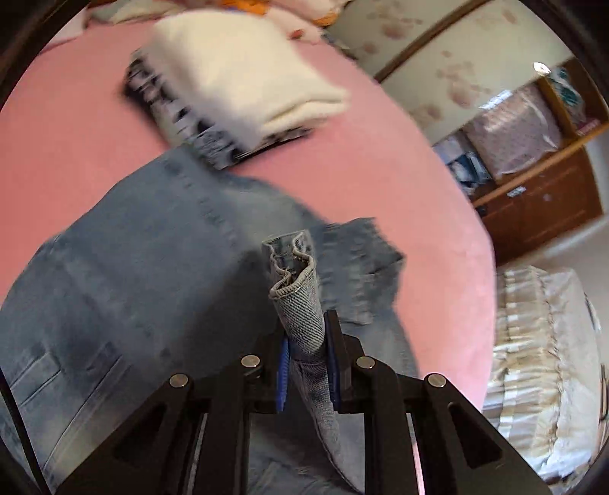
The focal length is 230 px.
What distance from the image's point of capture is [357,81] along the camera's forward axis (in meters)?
0.843

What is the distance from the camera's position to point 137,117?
0.776 feet

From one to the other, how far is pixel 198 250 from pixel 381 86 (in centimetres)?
206.1

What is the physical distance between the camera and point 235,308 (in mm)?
231

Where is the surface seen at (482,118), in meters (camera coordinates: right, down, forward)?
(1.411, -1.100, 1.193)

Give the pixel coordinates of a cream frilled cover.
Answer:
[540,361]

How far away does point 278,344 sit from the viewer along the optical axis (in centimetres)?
9.2

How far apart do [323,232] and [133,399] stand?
30.9cm

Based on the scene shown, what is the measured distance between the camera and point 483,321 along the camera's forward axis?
0.642 metres

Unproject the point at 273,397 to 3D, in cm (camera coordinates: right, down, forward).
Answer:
(-1.0, 4.5, 6.6)

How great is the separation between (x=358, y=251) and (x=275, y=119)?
218mm

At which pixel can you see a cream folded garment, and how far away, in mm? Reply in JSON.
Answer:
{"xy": [243, 76], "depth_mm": 208}

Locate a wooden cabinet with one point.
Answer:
(540, 205)

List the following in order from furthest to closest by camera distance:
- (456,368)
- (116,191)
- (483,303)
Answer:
(483,303)
(456,368)
(116,191)

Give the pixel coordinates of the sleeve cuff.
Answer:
[295,281]

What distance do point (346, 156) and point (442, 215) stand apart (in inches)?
17.80

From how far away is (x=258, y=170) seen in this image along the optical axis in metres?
0.327

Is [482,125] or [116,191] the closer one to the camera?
[116,191]

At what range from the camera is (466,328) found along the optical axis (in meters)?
0.531

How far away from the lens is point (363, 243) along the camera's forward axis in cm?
35.1

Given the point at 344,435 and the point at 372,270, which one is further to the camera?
the point at 372,270
